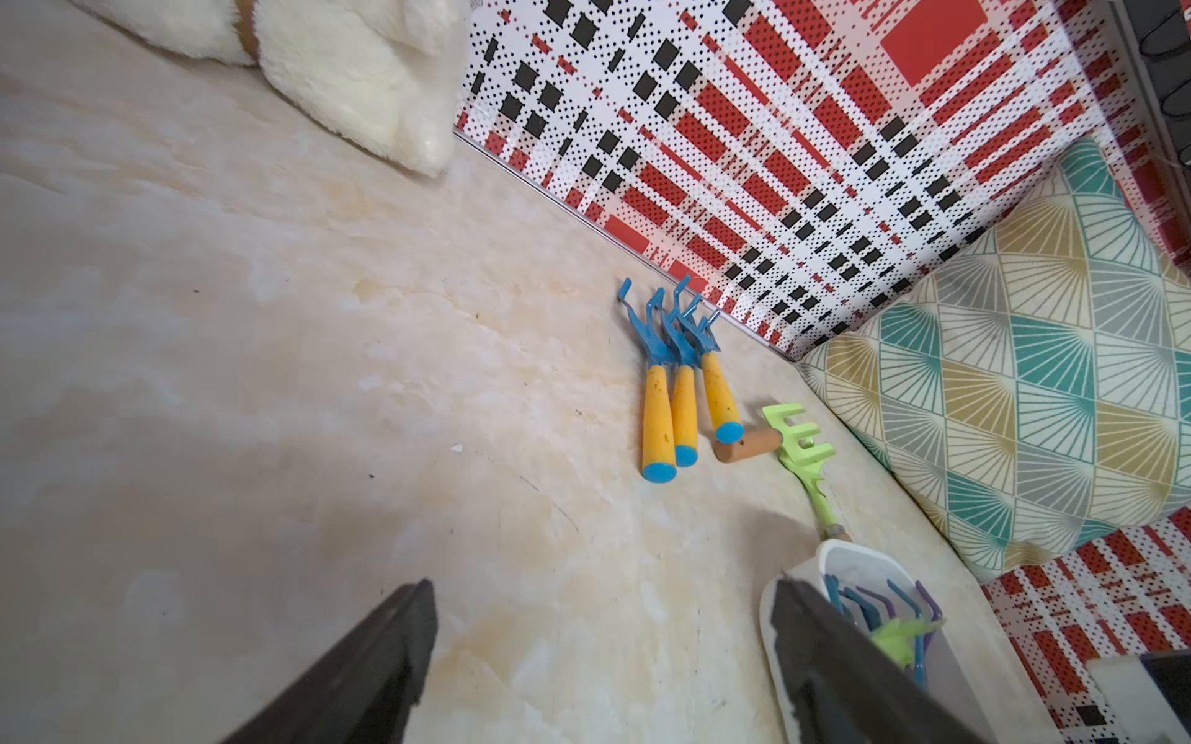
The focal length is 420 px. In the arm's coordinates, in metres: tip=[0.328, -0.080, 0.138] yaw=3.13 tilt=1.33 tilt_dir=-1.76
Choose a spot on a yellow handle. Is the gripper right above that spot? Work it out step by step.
Yellow handle: pixel (659, 471)
Where the gripper would land: (417, 701)
Offset right in the image: about 0.130 m
Offset up in the image: about 0.140 m
Image right, in the arm's axes = (cos(yaw), sin(yaw)) = (cos(3.13), sin(3.13)) = (-1.000, 0.012)
Image up, in the arm's axes = (-sin(yaw), cos(yaw)) = (-0.012, -1.000)
Move = offset right * image right + offset up * image up = 0.130 * (-1.000, 0.012) + 0.140 * (-0.012, -1.000) = (-0.132, -0.138) m
Goal = tip + move = (0.328, -0.080) + (-0.132, -0.138) = (0.196, -0.218) m
Distance to move = sqrt((-0.132)^2 + (-0.138)^2) = 0.191 m
Lined up (within 0.02 m)? 0.191 >= 0.02, so no
